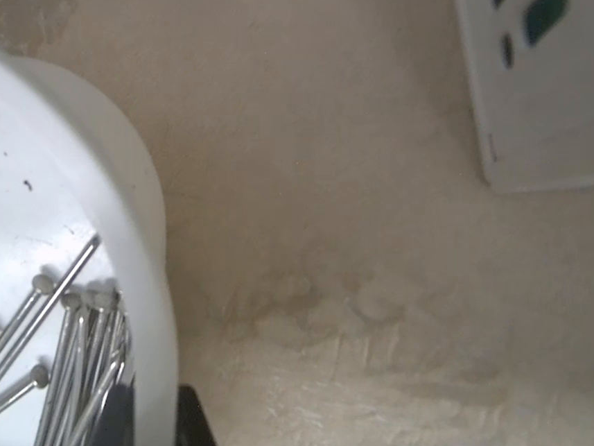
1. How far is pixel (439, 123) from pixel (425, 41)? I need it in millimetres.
Just about 22 mm.
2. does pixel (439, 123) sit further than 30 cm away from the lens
No.
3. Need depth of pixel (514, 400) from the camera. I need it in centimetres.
The camera is 14.1 cm from pixel (514, 400).
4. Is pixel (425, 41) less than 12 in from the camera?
Yes.
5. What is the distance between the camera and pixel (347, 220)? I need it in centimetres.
It's roughly 14.4 cm from the lens.
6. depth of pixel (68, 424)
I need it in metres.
Roughly 0.142 m.
